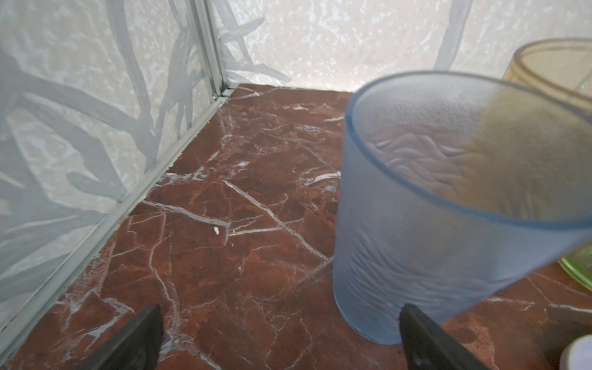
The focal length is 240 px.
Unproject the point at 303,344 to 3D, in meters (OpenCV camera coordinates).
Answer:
(0.004, 0.102, 0.162)

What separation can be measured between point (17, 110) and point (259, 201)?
234 millimetres

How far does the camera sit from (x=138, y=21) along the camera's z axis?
302 millimetres

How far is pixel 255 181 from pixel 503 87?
0.697 feet

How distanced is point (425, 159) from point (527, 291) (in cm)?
14.3

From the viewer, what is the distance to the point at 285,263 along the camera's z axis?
0.201 metres

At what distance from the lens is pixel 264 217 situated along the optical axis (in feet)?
0.763

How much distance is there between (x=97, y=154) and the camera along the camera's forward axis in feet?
0.897

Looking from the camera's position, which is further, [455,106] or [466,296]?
[455,106]

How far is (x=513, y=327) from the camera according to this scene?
0.170 meters

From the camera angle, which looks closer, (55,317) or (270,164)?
(55,317)

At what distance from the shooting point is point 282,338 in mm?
165

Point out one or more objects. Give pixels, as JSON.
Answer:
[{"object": "grey-blue glass", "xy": [439, 229]}]

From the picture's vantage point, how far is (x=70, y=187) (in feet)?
0.818

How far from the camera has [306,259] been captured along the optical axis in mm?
203

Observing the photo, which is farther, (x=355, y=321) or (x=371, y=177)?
(x=355, y=321)

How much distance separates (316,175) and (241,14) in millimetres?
313

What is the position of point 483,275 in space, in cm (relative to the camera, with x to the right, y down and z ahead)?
(5.6, 2.5, 7.5)
